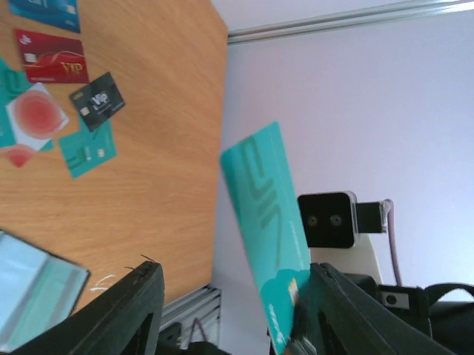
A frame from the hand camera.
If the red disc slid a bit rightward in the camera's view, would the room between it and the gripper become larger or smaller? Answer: smaller
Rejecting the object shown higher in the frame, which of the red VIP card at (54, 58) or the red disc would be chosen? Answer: the red disc
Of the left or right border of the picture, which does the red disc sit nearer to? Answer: left
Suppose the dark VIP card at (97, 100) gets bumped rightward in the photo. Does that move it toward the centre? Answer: yes
